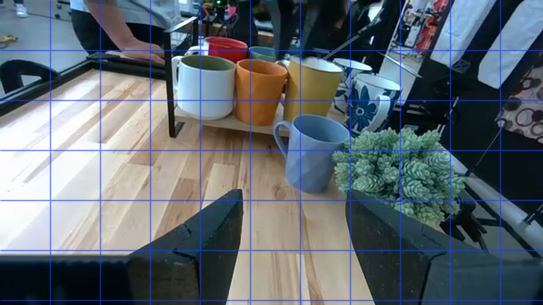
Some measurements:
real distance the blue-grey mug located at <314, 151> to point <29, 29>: 5247 mm.
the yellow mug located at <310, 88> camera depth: 458 mm.
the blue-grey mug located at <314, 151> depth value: 391 mm.
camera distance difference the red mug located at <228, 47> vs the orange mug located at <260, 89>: 93 mm.
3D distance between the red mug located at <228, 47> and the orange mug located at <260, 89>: 158 mm.
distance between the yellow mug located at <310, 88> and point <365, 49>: 335 mm.
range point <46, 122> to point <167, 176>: 261 mm.
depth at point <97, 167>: 398 mm.
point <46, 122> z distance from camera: 473 mm.
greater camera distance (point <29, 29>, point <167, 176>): Point <29, 29>.
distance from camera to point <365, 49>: 698 mm.
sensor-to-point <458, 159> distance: 2537 mm.
